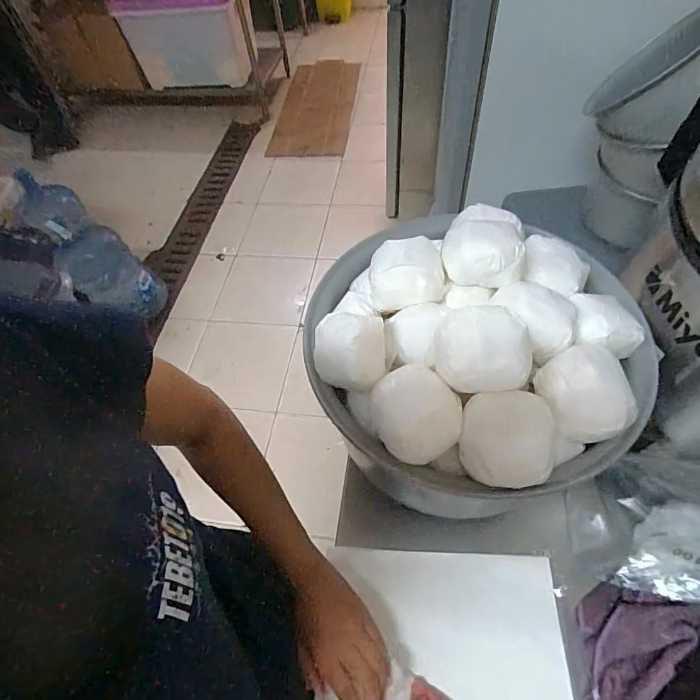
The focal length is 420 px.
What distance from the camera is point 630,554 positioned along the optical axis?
18.97 inches

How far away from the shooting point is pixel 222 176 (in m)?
2.026

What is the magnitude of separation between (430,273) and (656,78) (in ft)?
1.750

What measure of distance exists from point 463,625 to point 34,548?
459 mm

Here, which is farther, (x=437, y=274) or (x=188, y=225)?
(x=188, y=225)

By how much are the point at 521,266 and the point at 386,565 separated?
0.391 m

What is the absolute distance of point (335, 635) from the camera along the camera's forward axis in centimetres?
40.7

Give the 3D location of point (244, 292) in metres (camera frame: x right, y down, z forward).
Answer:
(-0.438, -0.239, 1.745)

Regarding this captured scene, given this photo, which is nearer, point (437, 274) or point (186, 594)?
point (186, 594)

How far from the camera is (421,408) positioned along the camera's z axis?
0.359m

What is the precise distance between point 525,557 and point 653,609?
0.130 m

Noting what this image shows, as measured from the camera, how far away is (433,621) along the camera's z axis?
1.663 feet

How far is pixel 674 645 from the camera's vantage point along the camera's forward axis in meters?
0.427

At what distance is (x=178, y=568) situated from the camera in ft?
0.758

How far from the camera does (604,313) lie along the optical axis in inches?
16.23

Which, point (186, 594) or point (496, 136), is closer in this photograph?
point (186, 594)

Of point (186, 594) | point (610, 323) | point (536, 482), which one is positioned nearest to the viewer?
point (186, 594)

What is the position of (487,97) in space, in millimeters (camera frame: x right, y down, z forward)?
(278, -511, 850)

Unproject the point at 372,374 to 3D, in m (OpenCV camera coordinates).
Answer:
(0.021, 0.022, 0.388)

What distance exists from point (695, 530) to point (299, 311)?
4.510 feet

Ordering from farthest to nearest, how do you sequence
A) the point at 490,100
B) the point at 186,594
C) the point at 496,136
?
1. the point at 496,136
2. the point at 490,100
3. the point at 186,594

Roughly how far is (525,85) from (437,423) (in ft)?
2.434

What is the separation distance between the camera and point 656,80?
0.626 m
